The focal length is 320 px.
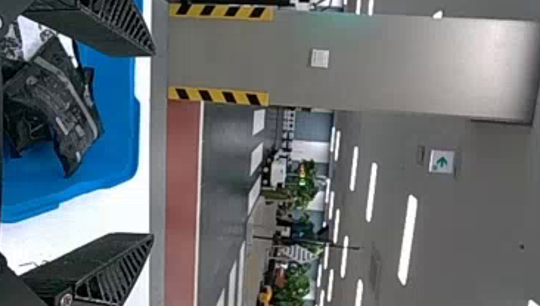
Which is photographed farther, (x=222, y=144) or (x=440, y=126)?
(x=222, y=144)

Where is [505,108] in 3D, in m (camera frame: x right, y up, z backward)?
(1.668, 0.315, -2.237)

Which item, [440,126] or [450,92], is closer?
[450,92]

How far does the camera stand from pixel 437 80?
7.437ft

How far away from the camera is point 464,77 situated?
2243 mm

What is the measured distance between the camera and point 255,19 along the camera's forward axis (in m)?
2.360

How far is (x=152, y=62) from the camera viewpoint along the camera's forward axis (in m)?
2.254

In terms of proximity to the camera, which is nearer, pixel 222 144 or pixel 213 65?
pixel 213 65

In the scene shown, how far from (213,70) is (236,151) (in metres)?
3.149

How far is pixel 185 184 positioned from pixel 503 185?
277.6cm

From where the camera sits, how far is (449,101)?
227.4 cm

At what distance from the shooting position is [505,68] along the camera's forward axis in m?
2.204

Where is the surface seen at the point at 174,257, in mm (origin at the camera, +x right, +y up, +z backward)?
(-901, -990, -3034)

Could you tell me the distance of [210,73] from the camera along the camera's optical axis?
96.33 inches

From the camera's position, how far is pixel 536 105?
220.6 cm

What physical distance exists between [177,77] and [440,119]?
3.057m

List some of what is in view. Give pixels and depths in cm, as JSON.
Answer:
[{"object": "packets", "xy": [61, 108], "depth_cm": 33.1}]

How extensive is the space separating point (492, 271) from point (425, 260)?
1.426 metres
